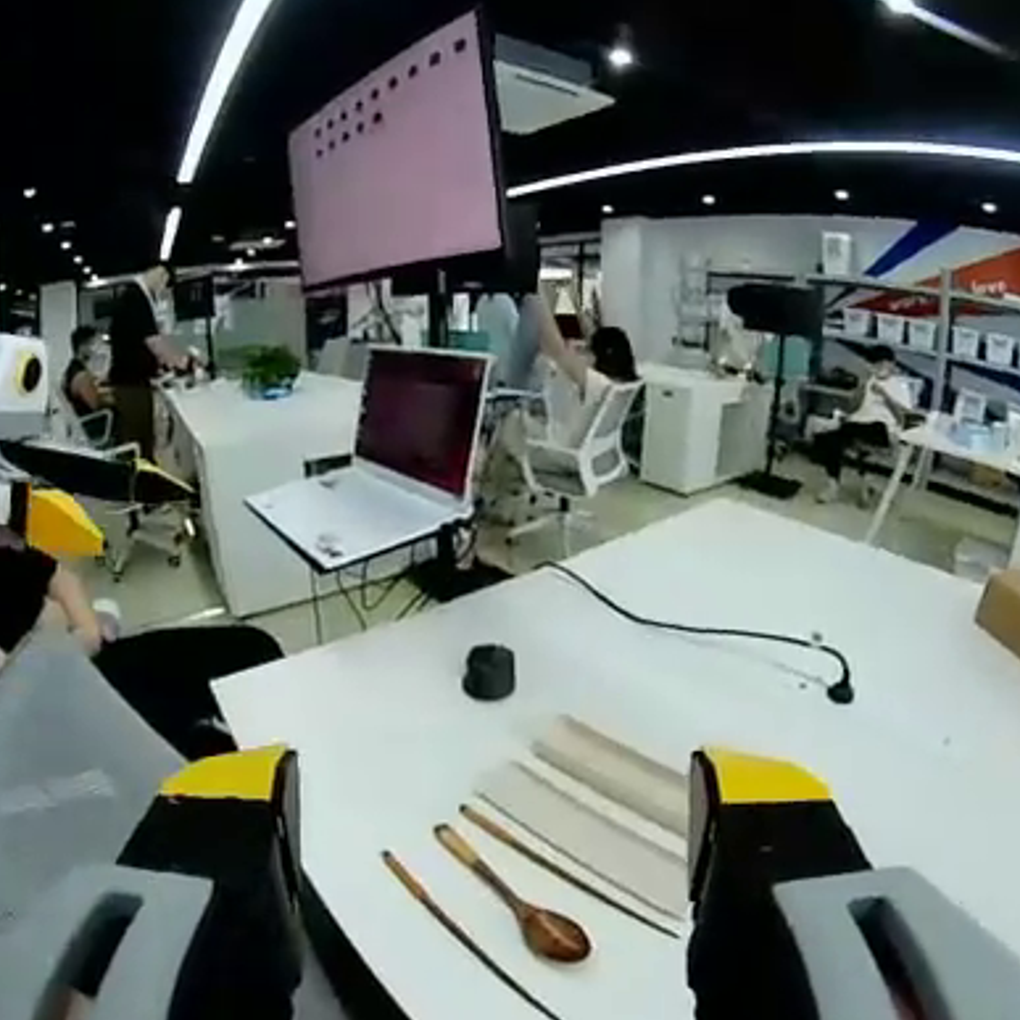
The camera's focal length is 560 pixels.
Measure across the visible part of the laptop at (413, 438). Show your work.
Actual size ≈ 40.5 cm
Endpoints: (310, 563), (483, 354)
Size in pixels = √((483 − 310)² + (563 − 354)²) = 271 px
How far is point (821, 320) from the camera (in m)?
3.66
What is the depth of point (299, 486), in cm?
101.6
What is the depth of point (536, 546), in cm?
281.5
